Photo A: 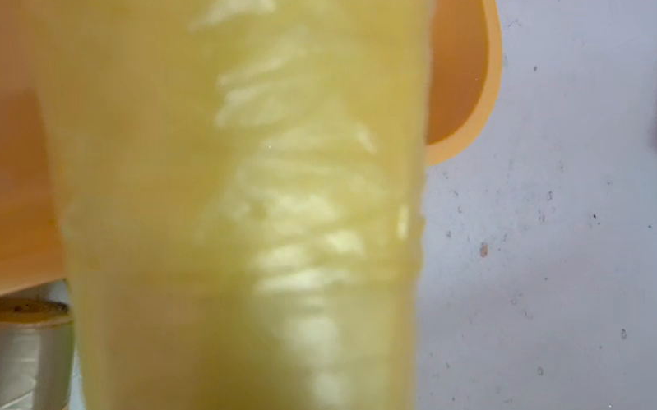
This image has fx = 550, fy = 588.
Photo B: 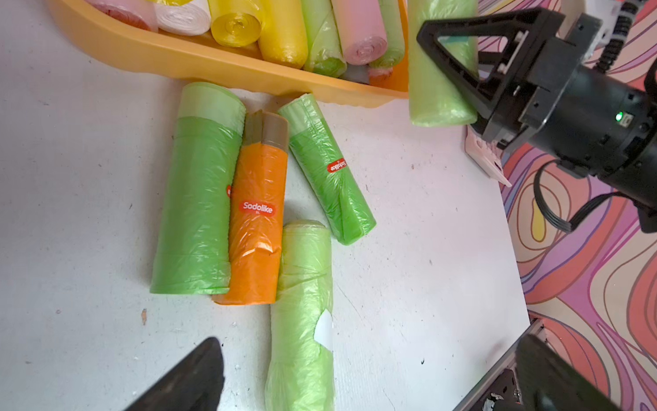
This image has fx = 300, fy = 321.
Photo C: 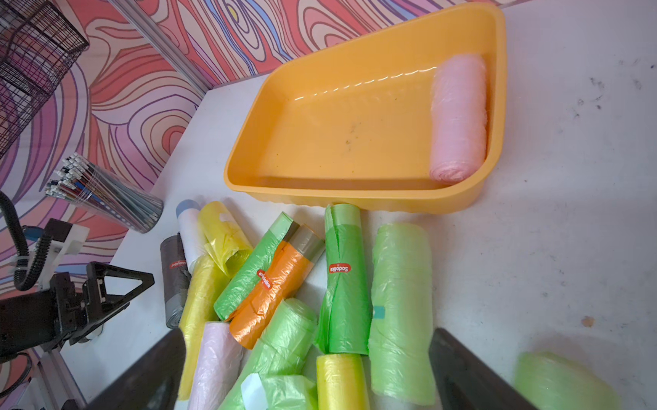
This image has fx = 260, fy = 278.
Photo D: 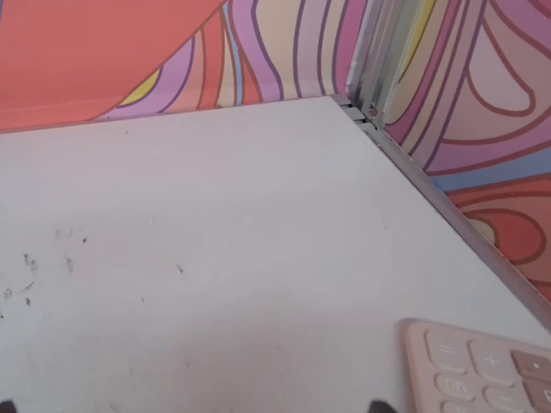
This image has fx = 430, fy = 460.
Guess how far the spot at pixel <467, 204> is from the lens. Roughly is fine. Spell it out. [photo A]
thirty-three centimetres
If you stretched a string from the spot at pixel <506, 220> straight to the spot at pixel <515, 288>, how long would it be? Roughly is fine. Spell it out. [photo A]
four centimetres
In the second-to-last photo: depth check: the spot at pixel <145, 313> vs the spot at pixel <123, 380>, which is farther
the spot at pixel <145, 313>
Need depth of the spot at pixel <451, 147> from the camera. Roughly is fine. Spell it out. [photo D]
forty-one centimetres
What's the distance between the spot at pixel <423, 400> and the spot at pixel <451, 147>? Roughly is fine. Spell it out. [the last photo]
twenty-five centimetres
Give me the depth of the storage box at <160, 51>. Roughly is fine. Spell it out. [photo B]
nineteen centimetres
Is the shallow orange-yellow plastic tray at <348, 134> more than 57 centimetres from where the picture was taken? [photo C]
no
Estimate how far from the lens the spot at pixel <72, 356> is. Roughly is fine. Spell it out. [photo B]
twenty centimetres
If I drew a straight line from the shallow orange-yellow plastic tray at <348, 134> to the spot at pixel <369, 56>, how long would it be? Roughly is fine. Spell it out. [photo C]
eleven centimetres
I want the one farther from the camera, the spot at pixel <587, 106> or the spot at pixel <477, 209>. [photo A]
the spot at pixel <587, 106>
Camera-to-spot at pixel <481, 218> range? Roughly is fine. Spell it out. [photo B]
fifty-four centimetres
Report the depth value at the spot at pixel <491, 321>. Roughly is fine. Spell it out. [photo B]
fifty centimetres
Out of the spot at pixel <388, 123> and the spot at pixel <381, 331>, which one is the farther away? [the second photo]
the spot at pixel <388, 123>
